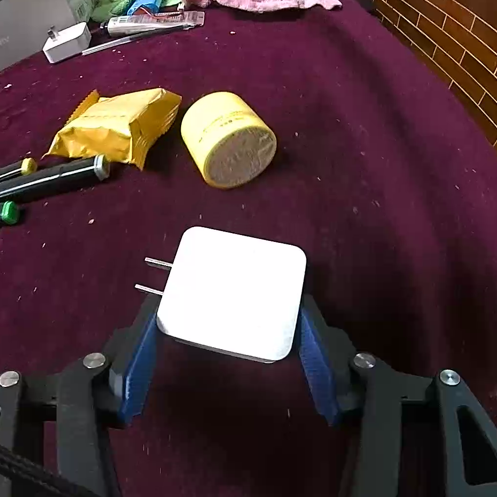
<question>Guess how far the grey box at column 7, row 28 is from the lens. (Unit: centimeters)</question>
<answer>Around 22.7 centimeters</answer>
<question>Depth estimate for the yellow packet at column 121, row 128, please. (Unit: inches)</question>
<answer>Around 5.8 inches</answer>
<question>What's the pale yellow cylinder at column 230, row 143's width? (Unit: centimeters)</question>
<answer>Around 3.6 centimeters</answer>
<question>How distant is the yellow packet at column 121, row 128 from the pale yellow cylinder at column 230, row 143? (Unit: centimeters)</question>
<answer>Around 6.1 centimeters</answer>
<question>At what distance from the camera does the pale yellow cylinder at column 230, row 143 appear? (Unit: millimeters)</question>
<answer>Around 131 millimeters</answer>
